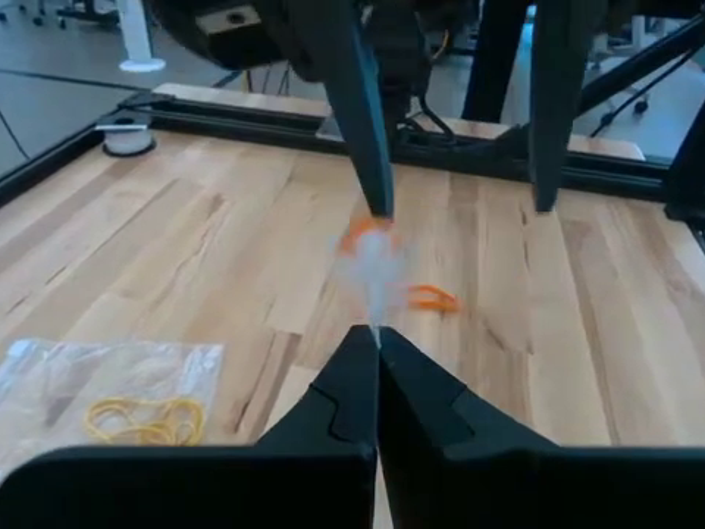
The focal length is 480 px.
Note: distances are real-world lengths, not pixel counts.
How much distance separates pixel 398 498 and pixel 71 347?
0.344m

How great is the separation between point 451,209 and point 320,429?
0.500 m

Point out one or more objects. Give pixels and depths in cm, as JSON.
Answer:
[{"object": "flat bag", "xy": [77, 385], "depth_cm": 31.9}]

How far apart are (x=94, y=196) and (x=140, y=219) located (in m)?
0.080

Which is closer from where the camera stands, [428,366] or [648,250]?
[428,366]

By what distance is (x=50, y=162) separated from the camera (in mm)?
551

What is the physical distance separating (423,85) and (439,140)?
85 millimetres

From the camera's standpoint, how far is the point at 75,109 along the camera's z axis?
267.1cm

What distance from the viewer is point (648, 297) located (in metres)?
0.440

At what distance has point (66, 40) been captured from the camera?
148.40 inches

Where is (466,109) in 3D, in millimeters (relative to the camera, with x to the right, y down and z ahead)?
(224, -307, 954)

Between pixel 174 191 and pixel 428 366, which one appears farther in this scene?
pixel 174 191

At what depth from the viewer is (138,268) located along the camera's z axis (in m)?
0.423

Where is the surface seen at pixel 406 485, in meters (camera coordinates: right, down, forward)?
(0.008, 0.035, 0.075)

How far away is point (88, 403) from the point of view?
0.309 m

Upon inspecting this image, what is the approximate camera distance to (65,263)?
1.383 feet

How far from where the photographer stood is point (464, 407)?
0.068 metres

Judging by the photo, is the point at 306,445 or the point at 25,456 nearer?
the point at 306,445
